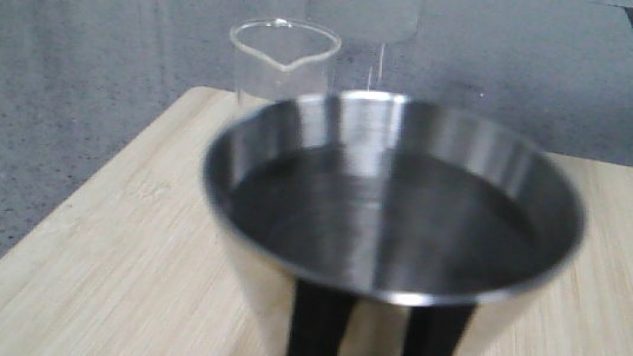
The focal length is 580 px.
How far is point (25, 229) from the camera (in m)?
0.260
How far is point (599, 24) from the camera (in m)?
0.612
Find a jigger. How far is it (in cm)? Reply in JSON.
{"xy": [394, 226], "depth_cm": 9.8}
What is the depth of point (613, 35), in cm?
58.3
